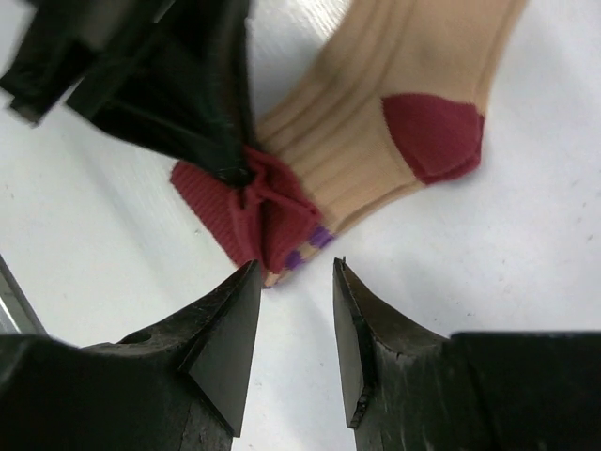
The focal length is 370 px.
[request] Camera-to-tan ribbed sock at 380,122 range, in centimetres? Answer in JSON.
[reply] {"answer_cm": 19.2}
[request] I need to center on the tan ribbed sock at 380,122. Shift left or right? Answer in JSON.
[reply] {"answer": "right"}
